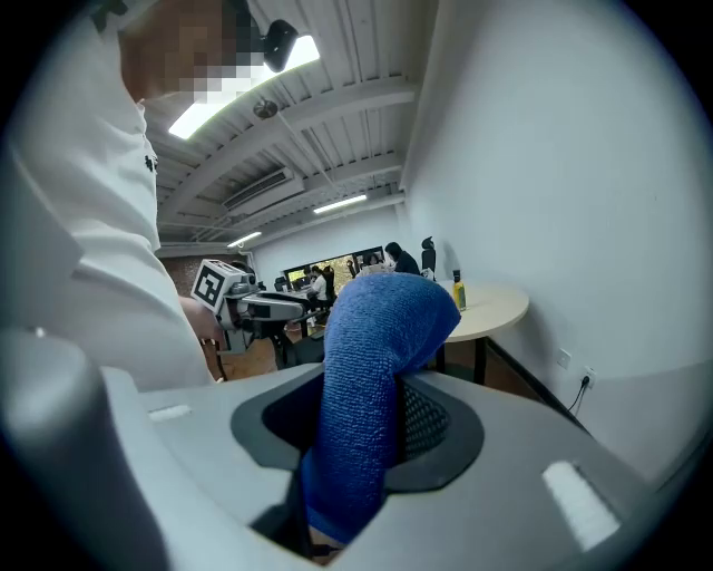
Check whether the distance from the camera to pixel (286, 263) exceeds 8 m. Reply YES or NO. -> NO
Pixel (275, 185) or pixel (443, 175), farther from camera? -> pixel (275, 185)
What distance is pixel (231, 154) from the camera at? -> about 1.45 m
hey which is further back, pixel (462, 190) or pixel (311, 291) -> pixel (311, 291)
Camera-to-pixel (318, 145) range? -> about 2.12 m
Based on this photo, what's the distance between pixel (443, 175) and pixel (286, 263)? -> about 4.84 m
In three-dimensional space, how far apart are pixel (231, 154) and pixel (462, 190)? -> about 2.64 m
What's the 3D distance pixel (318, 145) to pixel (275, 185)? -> about 0.99 m
